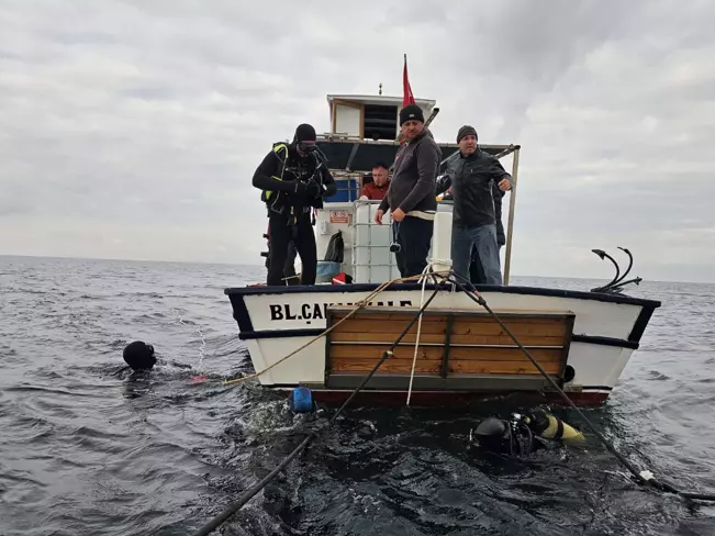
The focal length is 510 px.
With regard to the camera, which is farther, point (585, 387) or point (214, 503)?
point (585, 387)

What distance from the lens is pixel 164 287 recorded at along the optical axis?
3469 cm

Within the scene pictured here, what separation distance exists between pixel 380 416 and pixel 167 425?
2.26 metres

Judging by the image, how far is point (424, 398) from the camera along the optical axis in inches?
219

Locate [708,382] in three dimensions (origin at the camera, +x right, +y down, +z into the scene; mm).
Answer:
(6263, 2043, 8887)

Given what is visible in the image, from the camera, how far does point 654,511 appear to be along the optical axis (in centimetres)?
346

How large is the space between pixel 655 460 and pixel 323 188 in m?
4.62

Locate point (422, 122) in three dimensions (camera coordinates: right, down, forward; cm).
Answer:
(72, -161, 569)

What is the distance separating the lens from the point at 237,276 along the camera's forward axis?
66036mm

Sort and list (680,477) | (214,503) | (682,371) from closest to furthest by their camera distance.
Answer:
(214,503) → (680,477) → (682,371)

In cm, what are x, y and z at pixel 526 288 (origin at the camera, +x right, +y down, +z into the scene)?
(178, 21, 532)

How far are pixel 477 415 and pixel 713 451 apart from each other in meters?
2.42

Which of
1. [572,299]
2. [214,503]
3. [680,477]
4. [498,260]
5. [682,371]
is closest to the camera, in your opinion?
[214,503]

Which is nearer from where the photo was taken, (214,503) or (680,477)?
(214,503)

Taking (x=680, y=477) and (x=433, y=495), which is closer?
(x=433, y=495)

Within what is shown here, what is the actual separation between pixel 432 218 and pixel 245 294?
217cm

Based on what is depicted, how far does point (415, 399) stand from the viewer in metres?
5.58

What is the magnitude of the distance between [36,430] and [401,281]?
3989 mm

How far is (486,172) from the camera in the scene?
6266mm

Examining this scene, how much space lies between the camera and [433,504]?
3457mm

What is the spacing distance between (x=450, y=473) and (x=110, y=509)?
2.46m

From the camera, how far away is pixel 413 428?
4982mm

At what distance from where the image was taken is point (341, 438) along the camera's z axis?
15.6 feet
